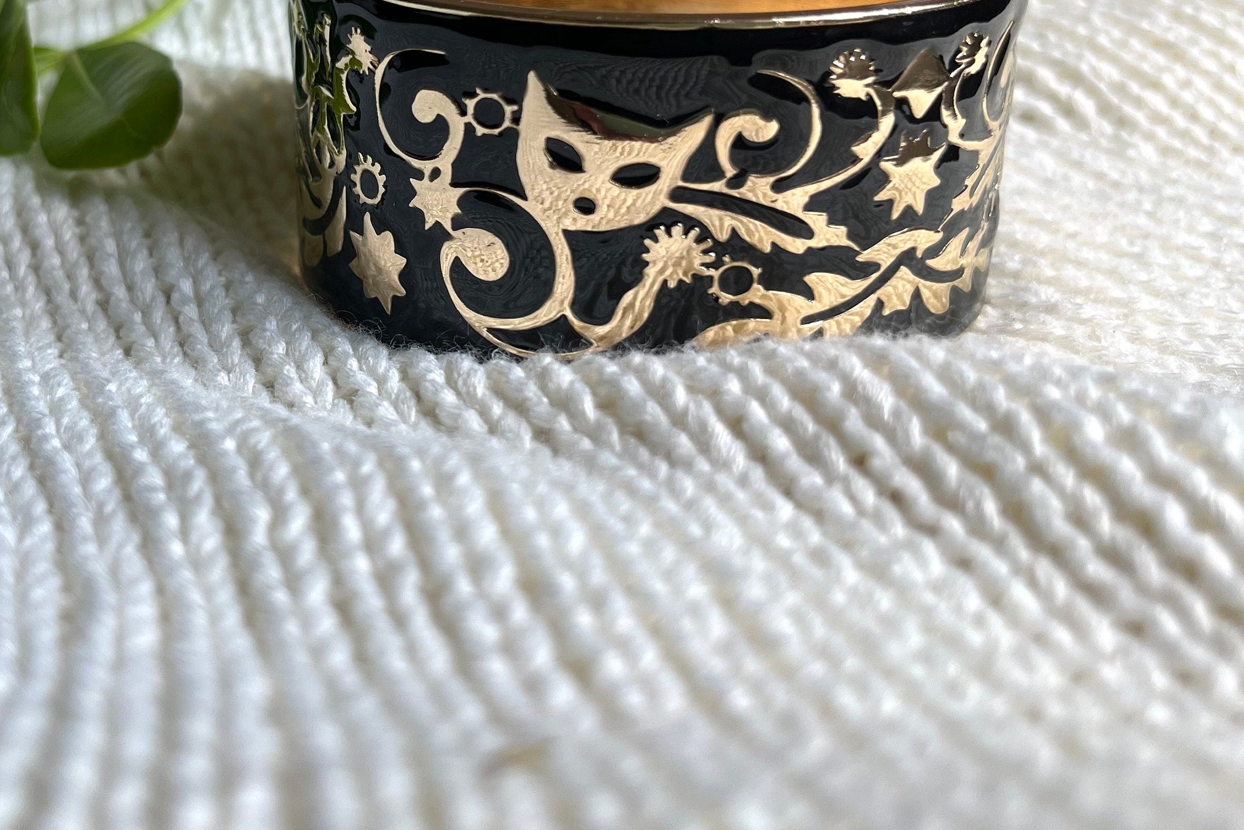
How far apart are the bangle bracelet at 647,114 and the surface at 383,531 in real space, point to point in meters? No need to be exact. Number only.
=> 0.04
In this image, is the bangle bracelet at 647,114 over 0.1m away from the camera? True or false?
=> True
Looking at this photo, would you say the surface at 329,132 is nearer to the camera than the surface at 830,506? True or false?
=> False
Estimate the distance that separates the surface at 830,506 and the surface at 329,132. [meters] No need to be exact. Number only.
=> 0.06
Tell me the distance from the viewpoint to the surface at 383,531. [meters] No need to be exact. Number only.
=> 0.19
0.085m — is the surface at 922,593 closer than that to the camera? True or false?
=> False
